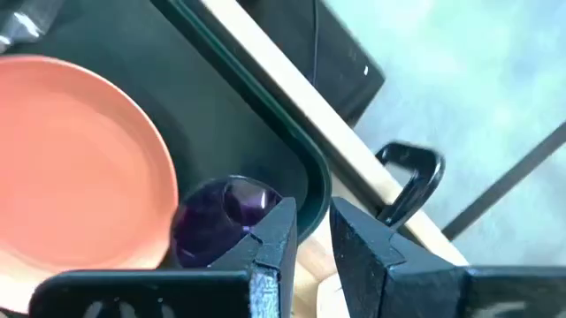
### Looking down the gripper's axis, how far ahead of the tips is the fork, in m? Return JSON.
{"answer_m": 0.208}

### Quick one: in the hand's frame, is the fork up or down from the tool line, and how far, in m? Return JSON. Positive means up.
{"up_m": 0.079}

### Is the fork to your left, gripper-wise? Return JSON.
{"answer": true}

